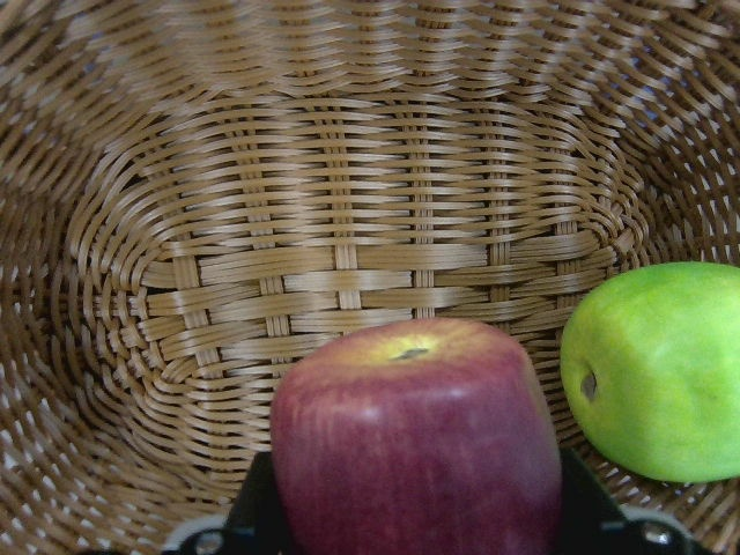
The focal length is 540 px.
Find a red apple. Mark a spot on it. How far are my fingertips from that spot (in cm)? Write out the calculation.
Where the fingertips would meet: pixel (411, 471), depth: about 16.0 cm
Red apple: pixel (416, 452), depth: about 12.5 cm
Forward = object depth - fingertip depth = 12.5 - 16.0 = -3.5 cm
Right of the fingertips: about -0.1 cm
Down from the fingertips: about -1.7 cm
Straight-line distance = sqrt(forward^2 + right^2 + down^2) = sqrt((-3.5)^2 + (-0.1)^2 + (-1.7)^2) = 3.9 cm
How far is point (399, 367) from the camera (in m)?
0.138
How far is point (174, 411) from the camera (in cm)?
21.5
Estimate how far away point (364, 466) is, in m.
0.125
